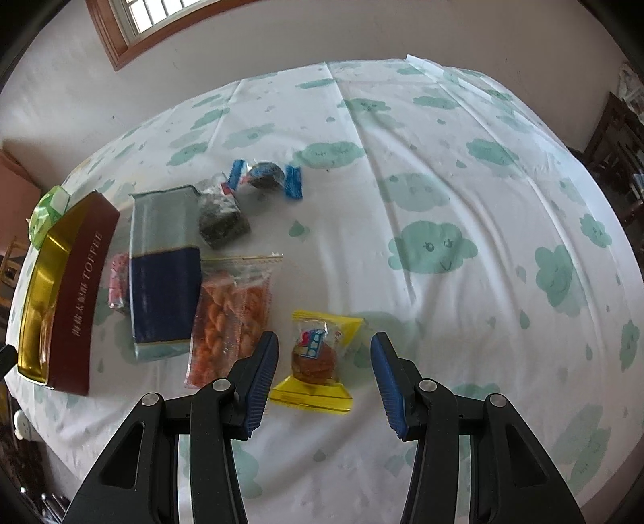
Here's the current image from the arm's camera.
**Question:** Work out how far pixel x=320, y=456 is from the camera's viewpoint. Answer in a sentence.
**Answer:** The camera is separated from pixel x=320, y=456 by 11.1 cm.

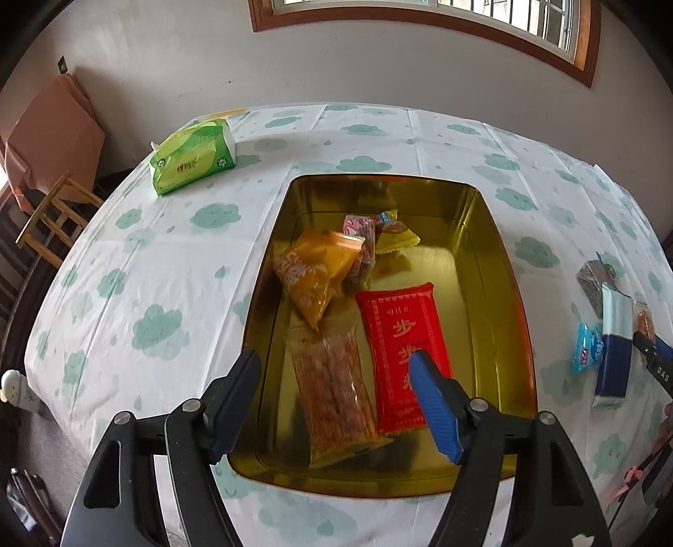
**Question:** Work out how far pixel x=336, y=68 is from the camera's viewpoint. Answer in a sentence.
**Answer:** The camera is separated from pixel x=336, y=68 by 82.4 cm.

